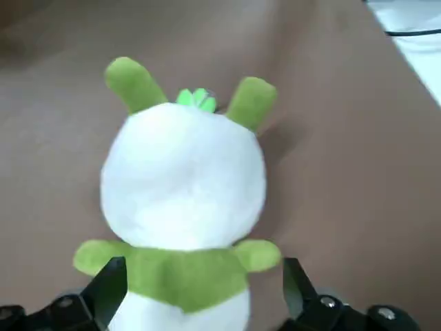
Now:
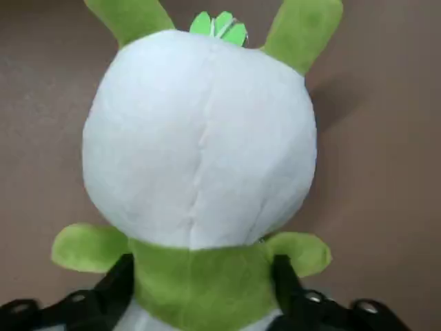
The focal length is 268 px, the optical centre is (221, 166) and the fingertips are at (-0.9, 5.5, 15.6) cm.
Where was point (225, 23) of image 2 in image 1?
[201, 97]
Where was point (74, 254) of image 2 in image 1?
[90, 260]
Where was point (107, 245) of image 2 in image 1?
[115, 253]
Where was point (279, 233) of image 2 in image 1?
[244, 240]
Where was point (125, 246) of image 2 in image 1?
[129, 252]
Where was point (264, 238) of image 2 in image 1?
[233, 244]
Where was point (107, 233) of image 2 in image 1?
[116, 244]
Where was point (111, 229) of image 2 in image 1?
[119, 241]
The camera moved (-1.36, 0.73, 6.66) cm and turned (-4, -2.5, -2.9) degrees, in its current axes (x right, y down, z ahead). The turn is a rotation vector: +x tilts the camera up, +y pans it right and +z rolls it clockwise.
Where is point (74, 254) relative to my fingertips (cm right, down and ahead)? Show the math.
Same point in image 1: (90, 260)
Lens distortion: small
Without the rotation = (90, 260) rotated by (4, 2.5, 2.9) degrees = (103, 232)
Shift in x = 103 - 74 = 29 px
Pixels from centre = 103 - 221 = -118 px
Depth = (focal length * move right - pixels from centre * move ahead) / shift = (268 * (-1.36) - (-118) * 6.66) / 29 = (-364.48 - (-785.88)) / 29 = 421.4 / 29 = 14.5 cm
Right of the camera = (x - centre x) * depth / focal length = (74 - 221) * 14.5 / 268 = -8.0 cm
Down from the camera = (y - centre y) * depth / focal length = (254 - 166) * 14.5 / 268 = 4.8 cm
Offset = (right, down, depth) - fingertips = (-8.0, 4.8, 14.5) - (-0.9, 5.5, 15.6) = (-7.1, -0.7, -1.1) cm
If I closed now, would that point be between the fingertips? no
